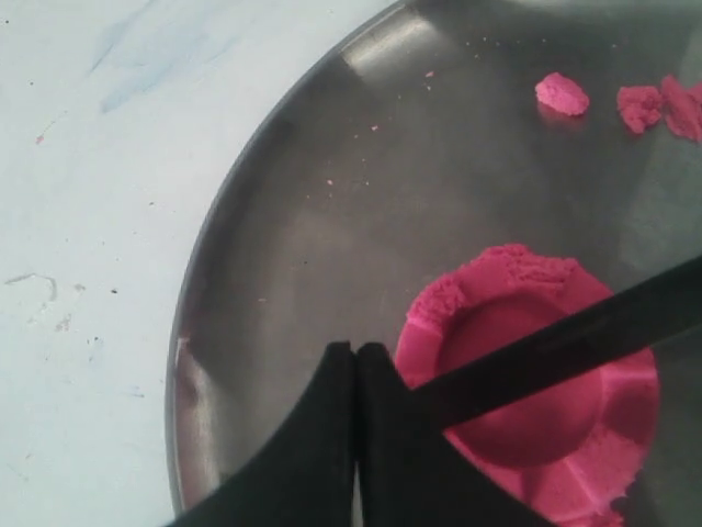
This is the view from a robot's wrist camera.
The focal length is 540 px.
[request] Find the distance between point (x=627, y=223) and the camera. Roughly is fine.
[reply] about 0.16 m
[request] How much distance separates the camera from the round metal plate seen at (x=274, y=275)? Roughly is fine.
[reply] about 0.19 m
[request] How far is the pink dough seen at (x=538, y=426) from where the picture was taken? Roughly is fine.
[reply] about 0.12 m
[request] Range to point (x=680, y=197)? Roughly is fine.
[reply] about 0.15 m
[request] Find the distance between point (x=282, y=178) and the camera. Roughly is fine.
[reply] about 0.20 m
